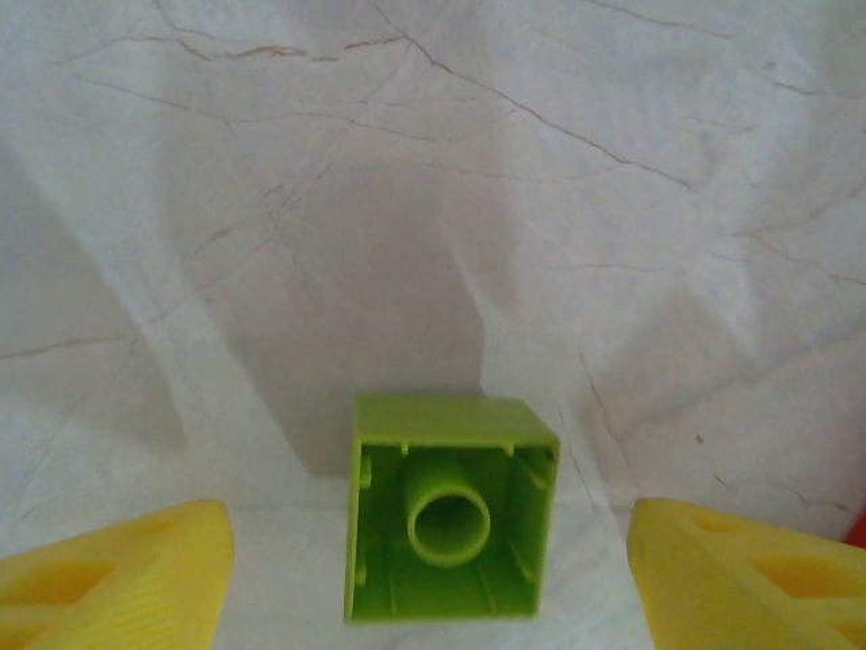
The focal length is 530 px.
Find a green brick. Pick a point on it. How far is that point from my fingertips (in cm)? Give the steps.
Where the fingertips would meet: pixel (429, 527), depth ≈ 9.3 cm
Green brick: pixel (452, 473), depth ≈ 8.7 cm
Ahead = object depth − fingertip depth = 8.7 − 9.3 = -0.6 cm
Right of the fingertips ≈ 0.4 cm
Down from the fingertips ≈ -1.1 cm
Straight-line distance = √(ahead² + right² + down²) = √((-0.6)² + 0.4² + (-1.1)²) = 1.3 cm
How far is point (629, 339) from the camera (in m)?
0.105
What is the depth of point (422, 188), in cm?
9.4
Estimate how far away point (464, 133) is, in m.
0.093
